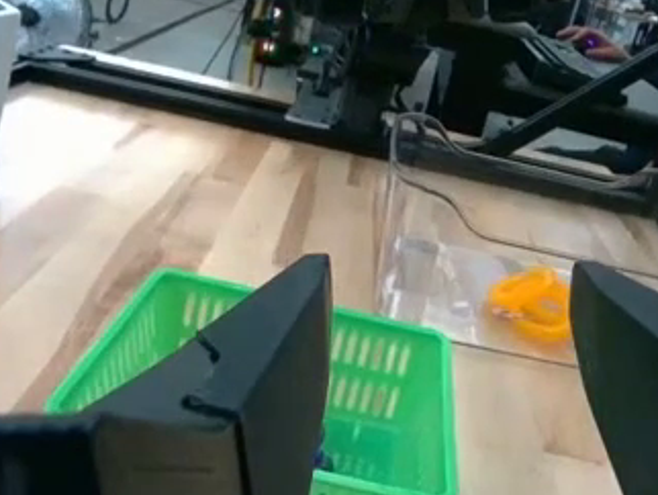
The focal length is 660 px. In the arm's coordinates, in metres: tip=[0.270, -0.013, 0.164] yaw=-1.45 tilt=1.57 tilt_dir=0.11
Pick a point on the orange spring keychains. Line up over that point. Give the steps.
Orange spring keychains: pixel (528, 299)
Going straight down, the gripper lands: below the picture
Offset right in the picture ~ 0.121 m
Offset up in the picture ~ 0.301 m
Picture right, in the arm's axes = (cos(yaw), sin(yaw)) = (cos(-1.45), sin(-1.45)) = (0.121, -0.993)
Picture up, in the arm's axes = (-sin(yaw), cos(yaw)) = (0.993, 0.121)
Move = offset right * picture right + offset up * picture up = 0.121 * (0.121, -0.993) + 0.301 * (0.993, 0.121) = (0.314, -0.084) m
Target = tip + move = (0.270, -0.013) + (0.314, -0.084) = (0.584, -0.097) m
Length of the move = sqrt(0.314**2 + (-0.084)**2) = 0.325 m
Already lined up (within 0.02 m)? 0.325 >= 0.02, so no
